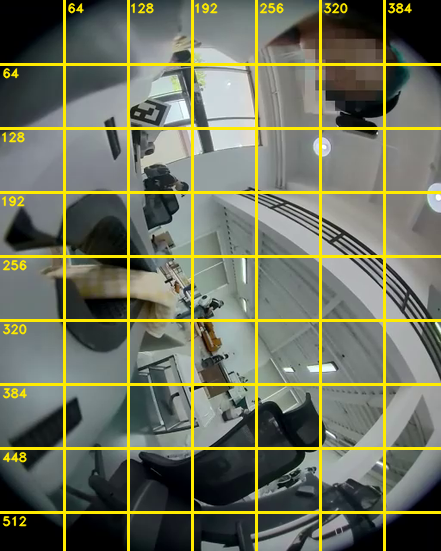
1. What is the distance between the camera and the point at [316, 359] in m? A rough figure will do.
2.4 meters
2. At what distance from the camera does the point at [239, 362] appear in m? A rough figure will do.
4.8 meters
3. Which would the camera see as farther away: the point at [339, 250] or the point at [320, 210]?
the point at [320, 210]
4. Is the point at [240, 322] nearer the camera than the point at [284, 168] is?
no
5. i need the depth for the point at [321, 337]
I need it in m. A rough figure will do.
1.8 meters
